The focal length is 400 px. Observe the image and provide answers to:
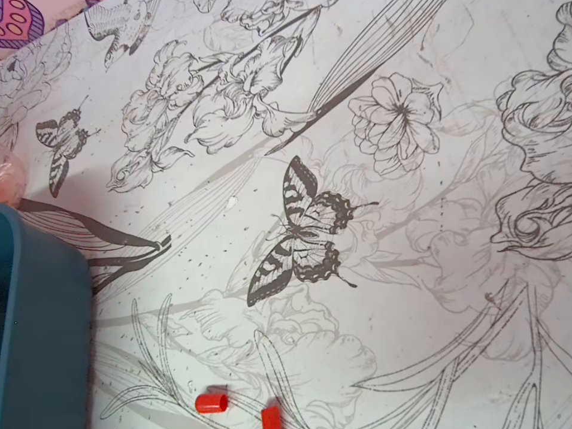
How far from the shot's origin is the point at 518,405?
16.4 cm

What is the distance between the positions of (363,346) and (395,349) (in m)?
0.016

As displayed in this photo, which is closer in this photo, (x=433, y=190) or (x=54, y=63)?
(x=433, y=190)

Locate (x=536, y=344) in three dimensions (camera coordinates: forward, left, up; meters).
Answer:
(0.169, -0.109, -0.053)

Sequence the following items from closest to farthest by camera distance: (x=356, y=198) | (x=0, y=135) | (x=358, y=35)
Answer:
(x=356, y=198)
(x=358, y=35)
(x=0, y=135)

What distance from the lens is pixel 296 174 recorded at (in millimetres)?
256

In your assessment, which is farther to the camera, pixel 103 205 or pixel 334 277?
pixel 103 205

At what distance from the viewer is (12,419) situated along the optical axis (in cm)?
20.4

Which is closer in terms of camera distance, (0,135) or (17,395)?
(17,395)

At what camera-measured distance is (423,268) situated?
202 millimetres

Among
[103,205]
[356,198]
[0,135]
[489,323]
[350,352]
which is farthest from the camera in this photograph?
[0,135]

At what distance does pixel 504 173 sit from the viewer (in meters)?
0.201

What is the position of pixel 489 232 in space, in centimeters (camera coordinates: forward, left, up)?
(19.4, -10.0, -0.9)

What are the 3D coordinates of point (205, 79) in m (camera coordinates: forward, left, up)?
(0.326, 0.062, 0.097)

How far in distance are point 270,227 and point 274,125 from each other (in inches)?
2.73

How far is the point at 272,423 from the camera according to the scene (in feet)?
0.664

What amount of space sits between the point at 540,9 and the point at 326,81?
125 millimetres

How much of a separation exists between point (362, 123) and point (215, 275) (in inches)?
4.99

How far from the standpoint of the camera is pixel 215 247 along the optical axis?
0.867ft

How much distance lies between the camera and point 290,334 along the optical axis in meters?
0.220

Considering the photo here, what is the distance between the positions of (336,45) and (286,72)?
0.038 metres

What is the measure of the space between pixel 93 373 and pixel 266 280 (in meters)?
0.137

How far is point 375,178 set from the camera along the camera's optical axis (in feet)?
0.759
